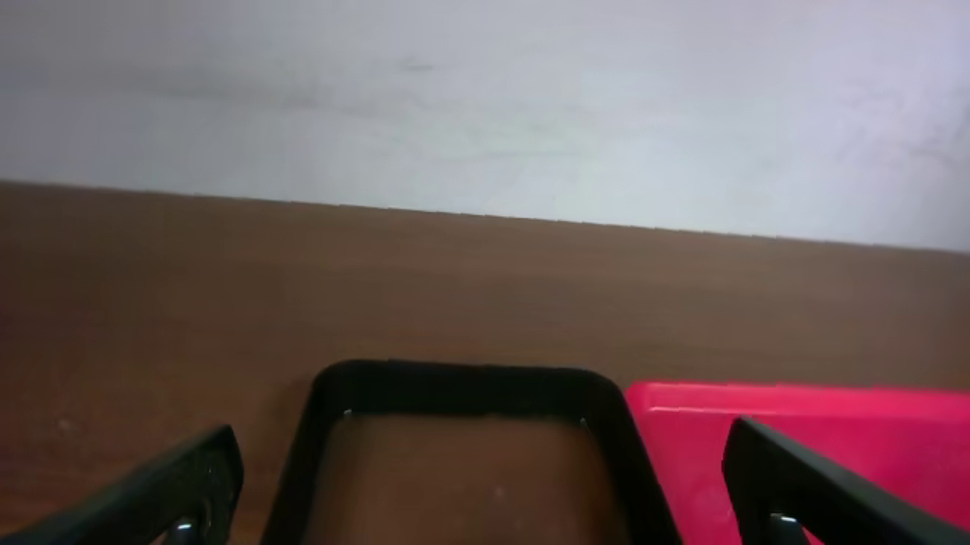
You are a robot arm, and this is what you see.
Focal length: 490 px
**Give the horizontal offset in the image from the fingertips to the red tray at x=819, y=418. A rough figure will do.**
25cm right.

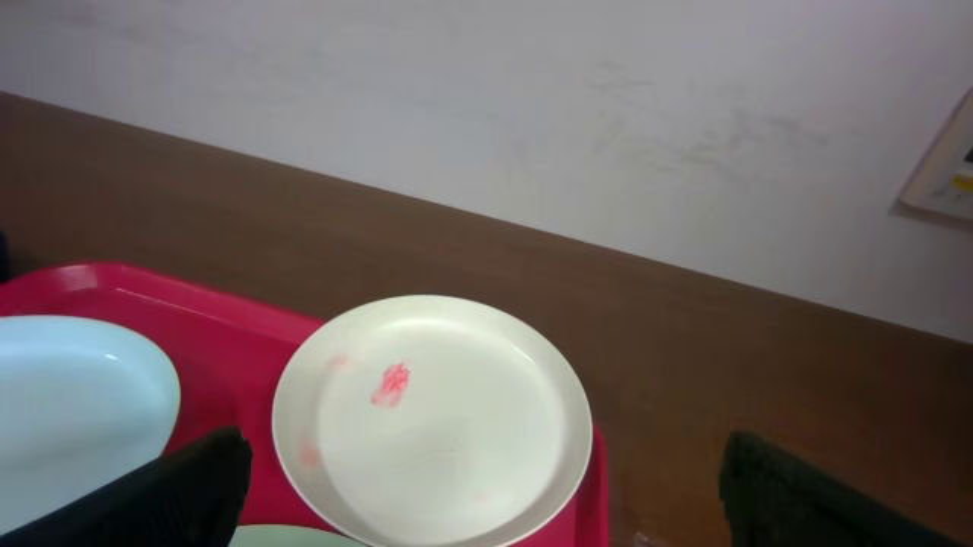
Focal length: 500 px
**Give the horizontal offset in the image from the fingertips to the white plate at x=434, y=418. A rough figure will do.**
3cm left.

